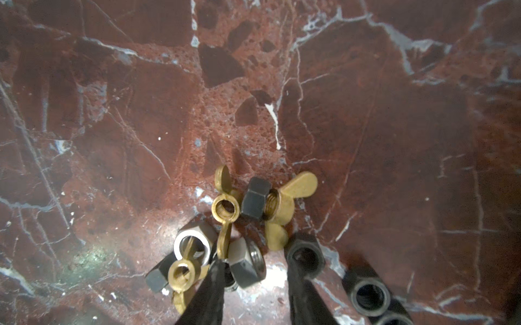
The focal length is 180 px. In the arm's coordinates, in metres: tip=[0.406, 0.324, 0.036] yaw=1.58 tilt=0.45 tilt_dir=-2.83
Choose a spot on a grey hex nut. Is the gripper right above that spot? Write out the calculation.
Grey hex nut: pixel (246, 267)
Going straight down, the gripper lands at: (257, 265)
Gap right in the picture ≈ -0.006 m
Gap up in the picture ≈ -0.001 m
Picture right, in the arm's axes = (cos(yaw), sin(yaw)) = (cos(1.58), sin(1.58)) = (-0.009, 1.000)
Picture up, in the arm's axes = (-sin(yaw), cos(yaw)) = (-1.000, -0.009)
Move = gap right × picture right + gap up × picture up = -0.006 × (-0.009, 1.000) + (-0.001) × (-1.000, -0.009) = (0.001, -0.006) m
New position = tip + move = (0.406, 0.324) + (0.001, -0.006) = (0.407, 0.318) m
Distance to move = √(0.001² + (-0.006)²) = 0.006 m
Lined up (within 0.02 m)? 0.006 < 0.02, so yes
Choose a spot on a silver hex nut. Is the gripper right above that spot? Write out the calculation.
Silver hex nut: pixel (193, 241)
Going straight down, the gripper lands at: (257, 265)
Gap right in the picture ≈ -0.041 m
Gap up in the picture ≈ 0.004 m
Picture right, in the arm's axes = (cos(yaw), sin(yaw)) = (cos(1.58), sin(1.58)) = (-0.009, 1.000)
Picture up, in the arm's axes = (-sin(yaw), cos(yaw)) = (-1.000, -0.009)
Move = gap right × picture right + gap up × picture up = -0.041 × (-0.009, 1.000) + 0.004 × (-1.000, -0.009) = (-0.004, -0.041) m
New position = tip + move = (0.406, 0.324) + (-0.004, -0.041) = (0.402, 0.283) m
Distance to move = √((-0.004)² + (-0.041)²) = 0.041 m
Lined up (within 0.02 m)? 0.041 ≥ 0.02, so no
